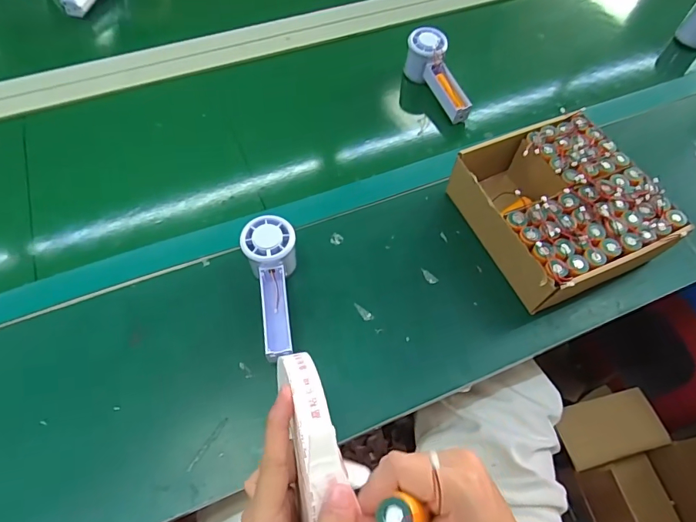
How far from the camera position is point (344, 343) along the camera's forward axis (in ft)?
1.583

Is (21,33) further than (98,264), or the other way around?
(21,33)

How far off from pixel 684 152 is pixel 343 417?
2.044 feet

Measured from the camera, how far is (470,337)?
47.8 cm

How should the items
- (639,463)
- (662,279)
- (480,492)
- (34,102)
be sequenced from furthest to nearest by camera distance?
(639,463)
(34,102)
(662,279)
(480,492)

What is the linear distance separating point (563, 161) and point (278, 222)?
33.5 centimetres

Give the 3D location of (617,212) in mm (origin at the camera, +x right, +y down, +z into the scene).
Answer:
(295, -54, 478)

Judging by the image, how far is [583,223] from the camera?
46.4 cm

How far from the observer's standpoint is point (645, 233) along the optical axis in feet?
1.515

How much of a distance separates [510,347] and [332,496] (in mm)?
305

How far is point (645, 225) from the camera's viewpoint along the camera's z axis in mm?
461

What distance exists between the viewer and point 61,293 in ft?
1.668

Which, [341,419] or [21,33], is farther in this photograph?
[21,33]

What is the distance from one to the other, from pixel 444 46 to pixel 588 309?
0.424m

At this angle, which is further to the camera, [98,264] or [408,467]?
[98,264]

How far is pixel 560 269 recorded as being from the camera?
1.429ft

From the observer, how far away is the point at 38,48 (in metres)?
1.039

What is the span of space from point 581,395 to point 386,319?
0.855 metres

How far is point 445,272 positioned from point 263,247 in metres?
0.214

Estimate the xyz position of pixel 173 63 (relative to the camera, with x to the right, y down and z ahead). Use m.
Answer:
(-0.290, -0.328, 0.724)

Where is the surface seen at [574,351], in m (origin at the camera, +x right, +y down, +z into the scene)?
(0.687, 0.274, 1.320)

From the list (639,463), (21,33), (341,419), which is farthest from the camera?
(21,33)

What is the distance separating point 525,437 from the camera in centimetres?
53.6
